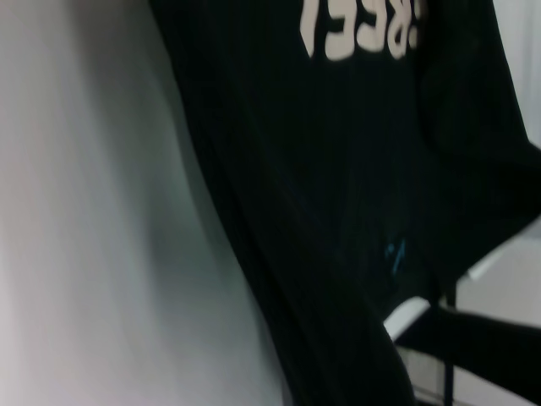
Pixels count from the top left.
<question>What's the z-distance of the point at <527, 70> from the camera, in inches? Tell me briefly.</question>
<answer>From the lens, the point at <527, 70> is about 28.3 in away.</answer>
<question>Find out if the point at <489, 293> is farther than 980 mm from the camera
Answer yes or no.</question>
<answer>yes</answer>
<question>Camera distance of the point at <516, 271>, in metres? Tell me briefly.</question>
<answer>The z-distance from the camera to the point at <516, 271> is 1.486 m.</answer>
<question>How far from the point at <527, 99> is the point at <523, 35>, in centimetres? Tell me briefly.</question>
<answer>The Euclidean distance from the point at <523, 35> to the point at <527, 99> measures 9.1 cm.</answer>
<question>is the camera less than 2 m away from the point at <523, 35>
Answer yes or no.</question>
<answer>yes</answer>
